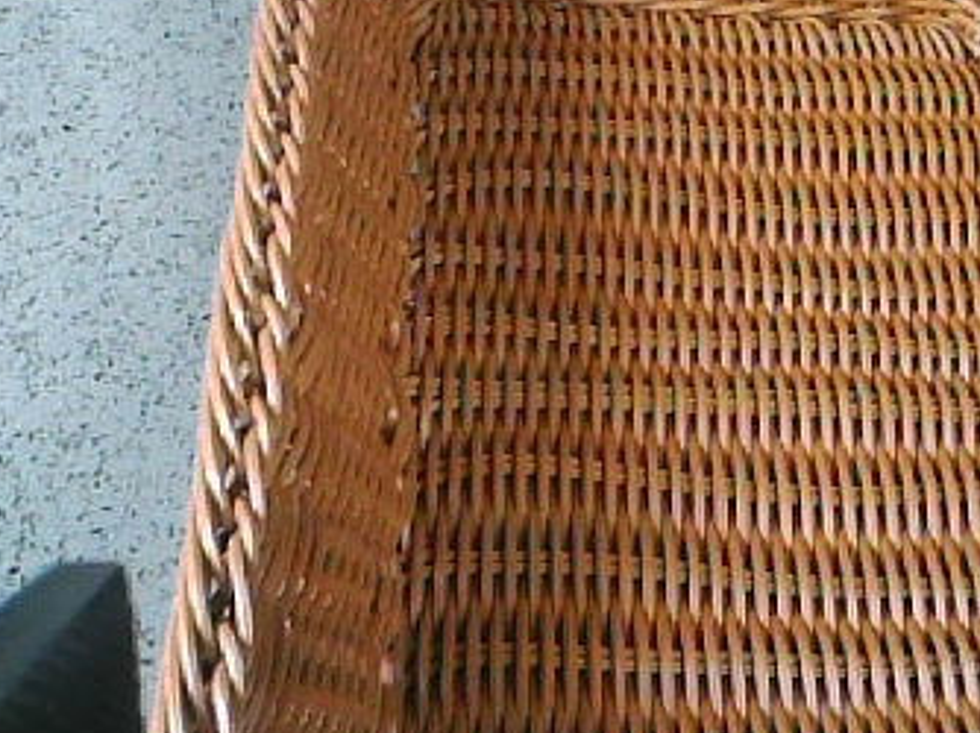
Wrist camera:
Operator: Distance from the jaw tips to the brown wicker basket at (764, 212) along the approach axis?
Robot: It's 0.272 meters.
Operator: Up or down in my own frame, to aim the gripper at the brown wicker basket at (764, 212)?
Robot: It's down.
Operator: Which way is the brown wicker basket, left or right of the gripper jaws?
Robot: It's right for the brown wicker basket.
